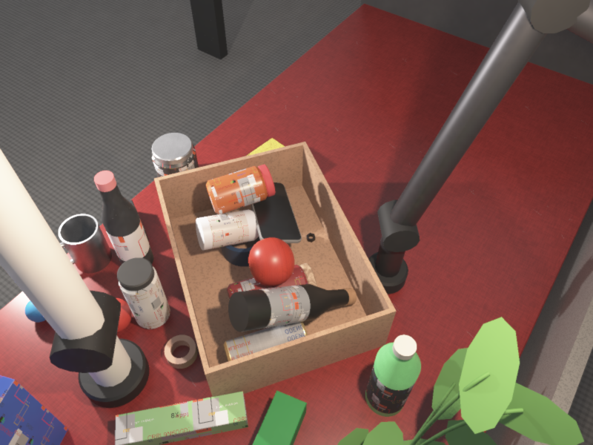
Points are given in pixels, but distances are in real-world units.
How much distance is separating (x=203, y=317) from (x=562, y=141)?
2.986 ft

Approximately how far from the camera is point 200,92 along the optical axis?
2.67 metres

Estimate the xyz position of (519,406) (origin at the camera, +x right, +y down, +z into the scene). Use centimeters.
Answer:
(20.2, 16.7, 47.3)

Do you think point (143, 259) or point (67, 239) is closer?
point (143, 259)

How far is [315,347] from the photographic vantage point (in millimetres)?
800

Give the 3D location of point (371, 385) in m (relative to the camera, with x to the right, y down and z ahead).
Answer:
(0.112, 0.243, 0.781)

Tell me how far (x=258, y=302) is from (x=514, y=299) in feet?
1.60

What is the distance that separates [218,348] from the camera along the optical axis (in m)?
0.89

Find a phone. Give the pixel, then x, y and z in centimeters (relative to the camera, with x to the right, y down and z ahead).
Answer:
(276, 217), at (-3.6, -0.9, 95.6)

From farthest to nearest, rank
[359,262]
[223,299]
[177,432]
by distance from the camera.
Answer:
[223,299]
[359,262]
[177,432]

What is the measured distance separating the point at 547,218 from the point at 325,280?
0.49m

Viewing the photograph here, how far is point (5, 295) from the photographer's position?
6.312 ft

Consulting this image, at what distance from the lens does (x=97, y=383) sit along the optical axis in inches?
32.04

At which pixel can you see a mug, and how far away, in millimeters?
[87, 251], 931 millimeters

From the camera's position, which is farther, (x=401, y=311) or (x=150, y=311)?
(x=401, y=311)

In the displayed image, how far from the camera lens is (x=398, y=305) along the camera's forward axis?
3.100 feet

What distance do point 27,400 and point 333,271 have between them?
0.54 metres

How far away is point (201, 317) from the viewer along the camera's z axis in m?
0.92

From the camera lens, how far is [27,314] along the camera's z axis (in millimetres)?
891
